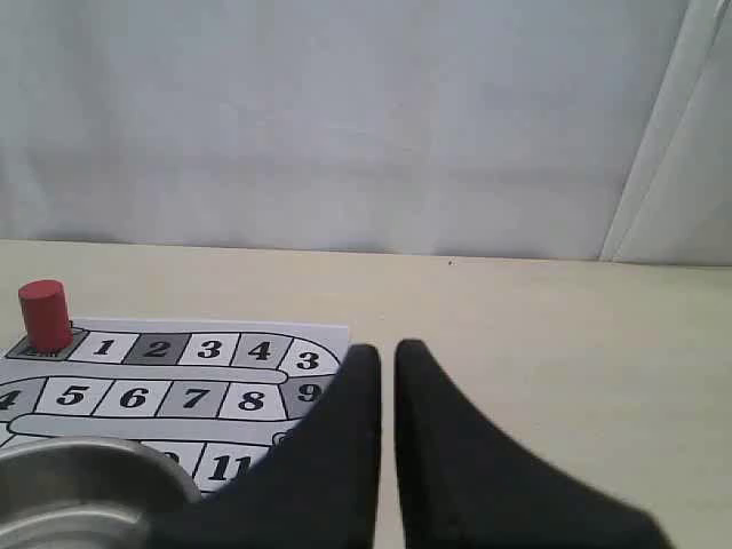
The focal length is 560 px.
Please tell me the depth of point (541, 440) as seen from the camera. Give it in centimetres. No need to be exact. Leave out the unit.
43
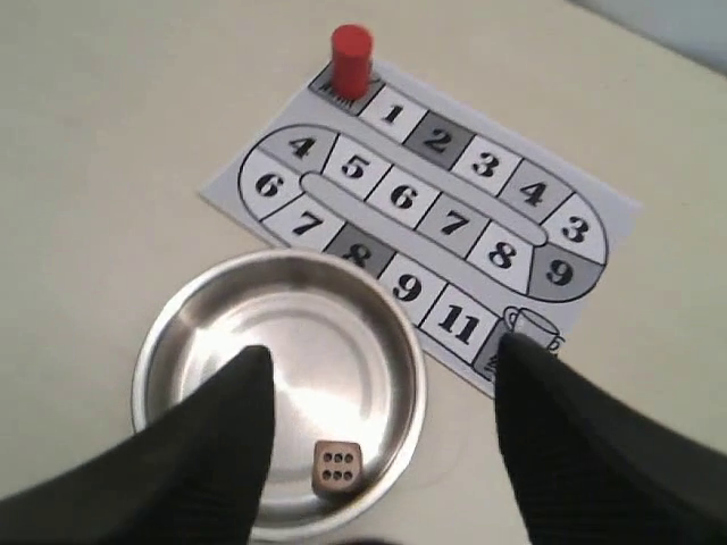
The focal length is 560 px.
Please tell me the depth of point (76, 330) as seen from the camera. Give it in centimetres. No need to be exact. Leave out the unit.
39
